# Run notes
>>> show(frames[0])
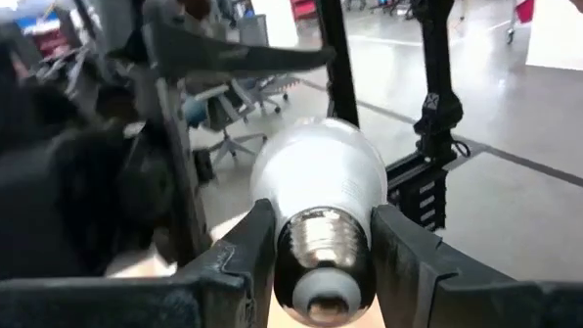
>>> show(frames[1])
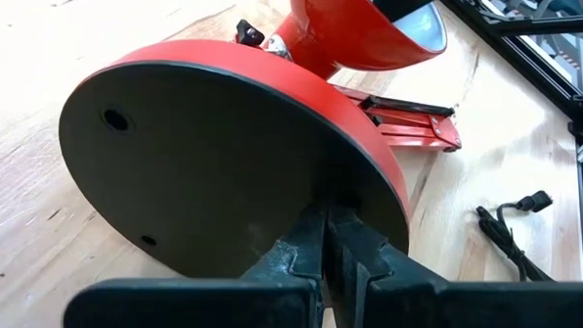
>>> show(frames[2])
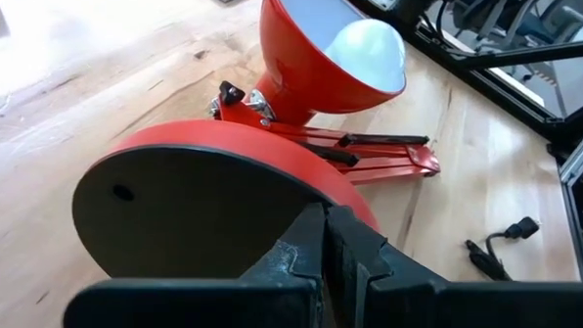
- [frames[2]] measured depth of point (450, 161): 416 mm
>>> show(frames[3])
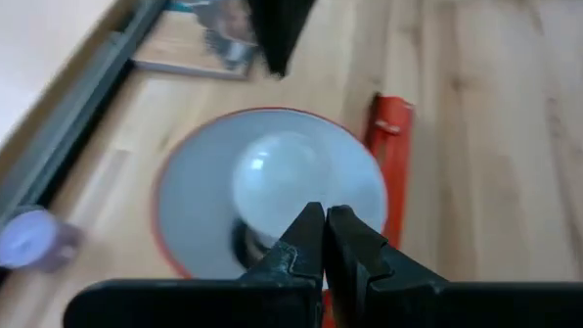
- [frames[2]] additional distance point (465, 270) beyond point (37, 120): 75 mm
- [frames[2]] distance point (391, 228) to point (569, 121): 478 mm
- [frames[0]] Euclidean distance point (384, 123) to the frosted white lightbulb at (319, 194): 2912 mm
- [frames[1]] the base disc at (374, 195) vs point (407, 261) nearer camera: Point (407, 261)
